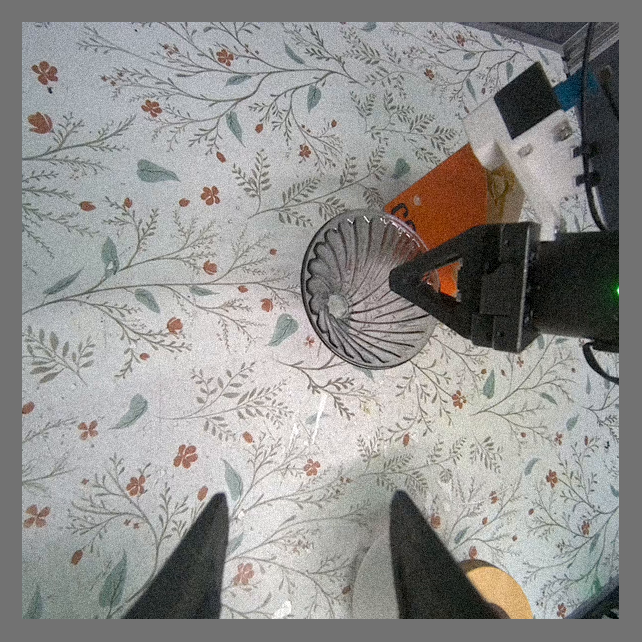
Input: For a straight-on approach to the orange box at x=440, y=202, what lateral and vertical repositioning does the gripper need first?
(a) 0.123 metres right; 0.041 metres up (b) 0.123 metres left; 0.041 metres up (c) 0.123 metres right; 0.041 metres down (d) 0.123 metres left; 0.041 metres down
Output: a
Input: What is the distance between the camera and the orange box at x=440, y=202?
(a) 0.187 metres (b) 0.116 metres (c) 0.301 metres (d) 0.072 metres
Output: c
